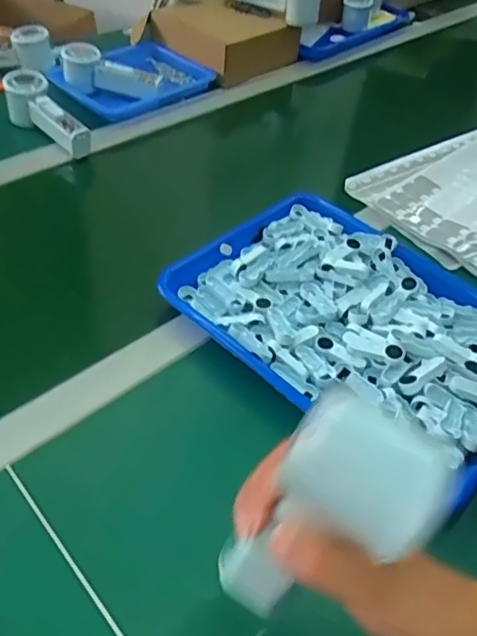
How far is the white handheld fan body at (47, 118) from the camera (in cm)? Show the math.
Edges: (6, 73), (78, 159)
True size ≈ 14.9 cm
Apparent size = sqrt((78 - 6)^2 + (159 - 73)^2) = 112 px
Focal length ≈ 590 px
Distance = focal length * true size / apparent size = 590 * 14.9 / 112 = 78.5 cm
